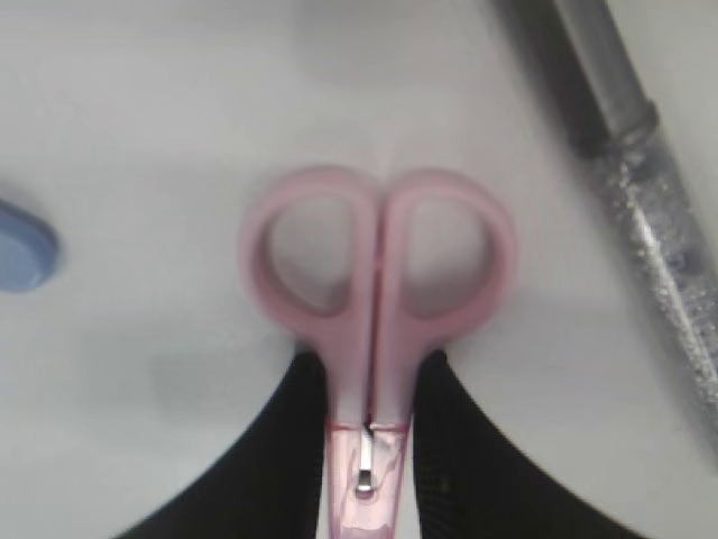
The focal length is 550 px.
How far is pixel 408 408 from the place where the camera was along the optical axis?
4.61 inches

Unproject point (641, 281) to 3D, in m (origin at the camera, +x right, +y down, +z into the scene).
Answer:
(0.051, 0.005, 0.100)

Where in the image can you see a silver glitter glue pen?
(651, 224)

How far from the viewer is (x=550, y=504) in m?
0.067

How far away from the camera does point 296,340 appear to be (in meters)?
0.108

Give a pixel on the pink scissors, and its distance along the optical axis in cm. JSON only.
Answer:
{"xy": [376, 264], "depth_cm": 10.3}

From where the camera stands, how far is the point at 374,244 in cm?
10.0

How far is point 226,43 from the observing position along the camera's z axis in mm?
83

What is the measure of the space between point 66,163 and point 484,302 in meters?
0.077

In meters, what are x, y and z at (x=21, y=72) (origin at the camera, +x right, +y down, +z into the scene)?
(-0.051, -0.027, 0.084)

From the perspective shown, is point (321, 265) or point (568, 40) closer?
point (568, 40)

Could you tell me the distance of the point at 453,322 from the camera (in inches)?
4.23

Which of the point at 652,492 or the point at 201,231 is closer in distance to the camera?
the point at 201,231

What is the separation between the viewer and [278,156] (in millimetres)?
90

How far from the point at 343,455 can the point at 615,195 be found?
3.02 inches

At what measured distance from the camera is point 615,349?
10.7 cm

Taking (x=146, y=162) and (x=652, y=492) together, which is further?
(x=652, y=492)

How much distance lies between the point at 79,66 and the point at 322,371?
0.067 metres
